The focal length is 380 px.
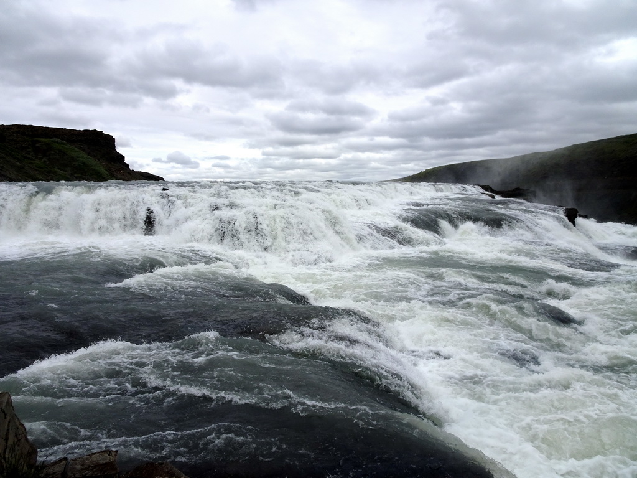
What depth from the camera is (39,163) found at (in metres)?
45.0

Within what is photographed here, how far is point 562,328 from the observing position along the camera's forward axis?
323 inches

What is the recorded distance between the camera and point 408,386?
5.83 m

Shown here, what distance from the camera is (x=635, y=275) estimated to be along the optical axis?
13195 millimetres

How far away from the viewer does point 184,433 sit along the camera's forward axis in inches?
171

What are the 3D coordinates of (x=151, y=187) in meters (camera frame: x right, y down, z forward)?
(-8.87, -2.73, 20.44)

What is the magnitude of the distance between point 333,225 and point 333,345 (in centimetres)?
1168

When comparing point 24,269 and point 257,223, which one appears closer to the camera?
point 24,269

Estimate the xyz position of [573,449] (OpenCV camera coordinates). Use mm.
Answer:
(3078, 2537, 4648)

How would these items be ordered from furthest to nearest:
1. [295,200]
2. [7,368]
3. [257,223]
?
[295,200] > [257,223] > [7,368]

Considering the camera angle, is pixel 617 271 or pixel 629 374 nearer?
pixel 629 374

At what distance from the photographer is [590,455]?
181 inches

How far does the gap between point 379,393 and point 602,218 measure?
4104 cm

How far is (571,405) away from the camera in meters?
5.44

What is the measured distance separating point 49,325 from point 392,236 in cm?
1436

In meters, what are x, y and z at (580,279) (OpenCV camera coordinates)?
(8.53, 1.33, 12.52)

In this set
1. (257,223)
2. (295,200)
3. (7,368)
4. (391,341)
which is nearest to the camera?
(7,368)

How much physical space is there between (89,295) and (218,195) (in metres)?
12.4

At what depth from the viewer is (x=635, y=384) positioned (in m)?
6.09

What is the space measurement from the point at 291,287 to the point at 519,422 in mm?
7062

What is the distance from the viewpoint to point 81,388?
524cm

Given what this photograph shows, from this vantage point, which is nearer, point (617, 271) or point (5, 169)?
point (617, 271)

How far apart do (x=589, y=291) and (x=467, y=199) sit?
20566 millimetres
